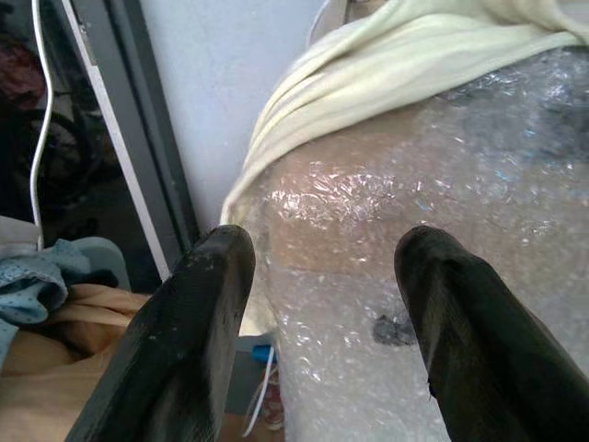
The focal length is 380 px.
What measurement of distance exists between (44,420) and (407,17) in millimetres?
298

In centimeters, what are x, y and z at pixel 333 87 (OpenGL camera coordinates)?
(1.7, 6.4, -18.0)

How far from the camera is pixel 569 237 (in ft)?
0.518

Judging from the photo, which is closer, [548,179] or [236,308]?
[236,308]

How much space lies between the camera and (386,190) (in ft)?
0.531

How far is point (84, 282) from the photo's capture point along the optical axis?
1.149ft

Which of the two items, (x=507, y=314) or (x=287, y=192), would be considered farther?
(x=287, y=192)

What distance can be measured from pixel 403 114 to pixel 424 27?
4.6cm

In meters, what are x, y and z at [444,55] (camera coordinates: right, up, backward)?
(0.066, 0.074, -0.167)

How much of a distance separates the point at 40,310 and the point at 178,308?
0.252m

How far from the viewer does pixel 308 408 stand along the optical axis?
9.15 inches

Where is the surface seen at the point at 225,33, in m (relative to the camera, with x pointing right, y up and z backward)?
(-0.120, 0.312, -0.624)

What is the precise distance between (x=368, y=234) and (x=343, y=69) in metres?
0.080

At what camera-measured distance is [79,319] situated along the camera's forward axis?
28.7 centimetres

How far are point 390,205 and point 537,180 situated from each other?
60 mm

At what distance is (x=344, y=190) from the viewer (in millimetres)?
166

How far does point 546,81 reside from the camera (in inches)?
6.16

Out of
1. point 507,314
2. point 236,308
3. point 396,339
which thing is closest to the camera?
point 507,314

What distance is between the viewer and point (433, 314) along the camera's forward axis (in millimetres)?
80

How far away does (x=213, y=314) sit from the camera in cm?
6.4

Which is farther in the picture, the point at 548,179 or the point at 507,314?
the point at 548,179

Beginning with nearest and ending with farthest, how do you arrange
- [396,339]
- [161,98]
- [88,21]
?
1. [396,339]
2. [88,21]
3. [161,98]
